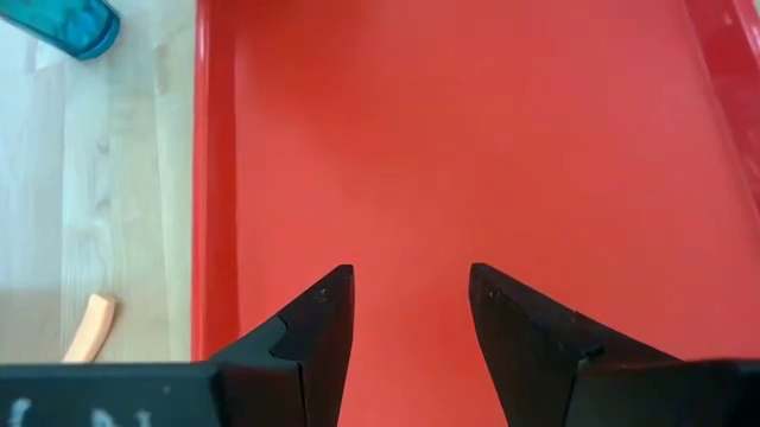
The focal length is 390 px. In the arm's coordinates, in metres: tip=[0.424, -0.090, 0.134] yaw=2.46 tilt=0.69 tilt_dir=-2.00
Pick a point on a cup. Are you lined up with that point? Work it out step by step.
Cup: pixel (73, 24)
Where the gripper would land if lowered straight down: (444, 313)
Gap right in the picture ≈ -0.304 m
Gap up in the picture ≈ 0.248 m
Picture right, in the arm's axes = (cos(yaw), sin(yaw)) = (cos(2.46), sin(2.46)) = (-0.777, 0.630)
Picture up, in the arm's axes = (-sin(yaw), cos(yaw)) = (-0.630, -0.777)
Move = gap right · picture right + gap up · picture up = -0.304 · (-0.777, 0.630) + 0.248 · (-0.630, -0.777) = (0.080, -0.384) m
Target = tip + move = (0.424, -0.090) + (0.080, -0.384) = (0.504, -0.474) m
Length of the move = √(0.080² + (-0.384)²) = 0.392 m
Lined up (within 0.02 m)? 0.392 ≥ 0.02, so no
